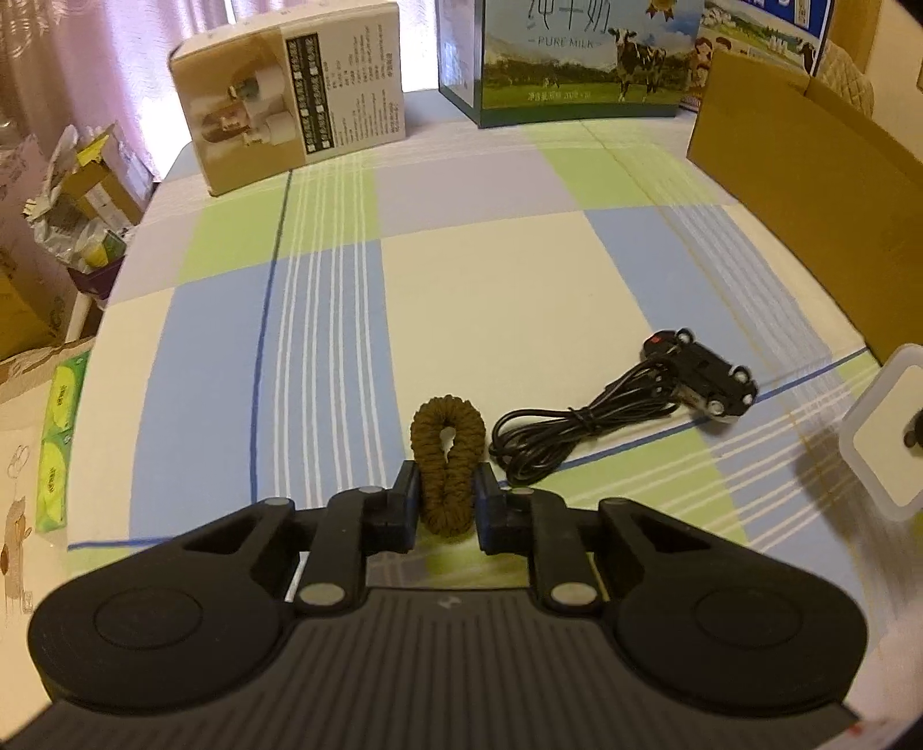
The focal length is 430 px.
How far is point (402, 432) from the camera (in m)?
0.195
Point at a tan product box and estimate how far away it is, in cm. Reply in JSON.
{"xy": [289, 93], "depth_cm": 26.8}
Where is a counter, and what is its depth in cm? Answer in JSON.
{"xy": [491, 289], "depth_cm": 24.4}
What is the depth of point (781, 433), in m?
0.187
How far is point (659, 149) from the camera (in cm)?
35.8
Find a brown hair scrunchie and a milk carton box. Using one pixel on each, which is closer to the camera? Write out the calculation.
Brown hair scrunchie: at (449, 456), depth ~ 15.8 cm
Milk carton box: at (583, 58), depth ~ 32.3 cm
Compare the depths: 15.8 < 32.3
Answer: brown hair scrunchie
